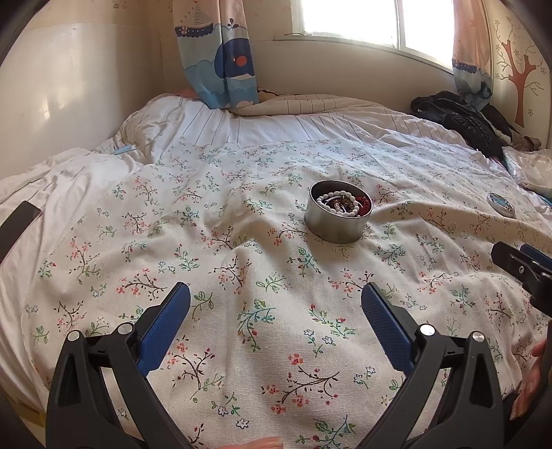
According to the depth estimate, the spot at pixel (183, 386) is 13 cm from the camera.
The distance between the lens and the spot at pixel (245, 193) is 36 cm.
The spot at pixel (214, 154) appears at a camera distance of 54 cm.
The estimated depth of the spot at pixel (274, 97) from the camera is 93 cm.
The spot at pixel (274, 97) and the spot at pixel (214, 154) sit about 61 cm from each other.
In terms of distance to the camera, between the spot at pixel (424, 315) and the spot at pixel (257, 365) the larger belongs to the spot at pixel (424, 315).
